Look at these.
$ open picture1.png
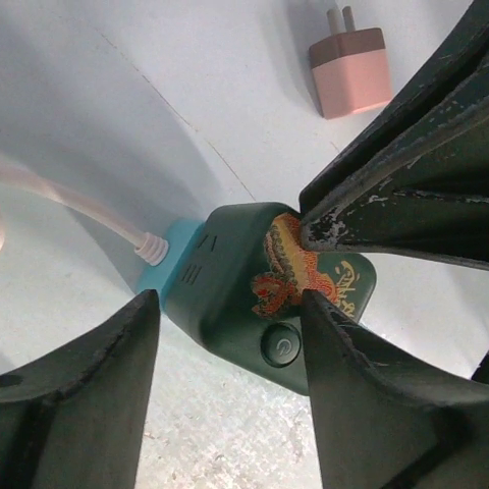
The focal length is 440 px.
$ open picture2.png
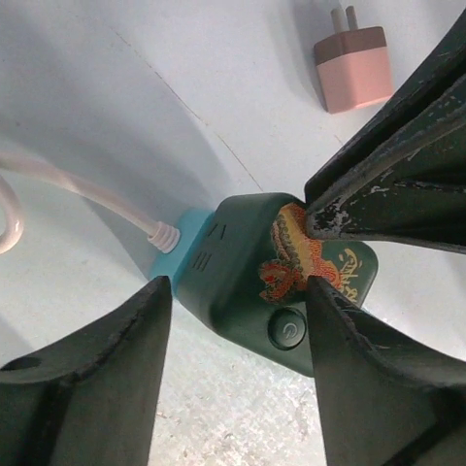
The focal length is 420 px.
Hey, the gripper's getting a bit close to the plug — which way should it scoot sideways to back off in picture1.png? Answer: left
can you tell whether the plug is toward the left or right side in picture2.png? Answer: right
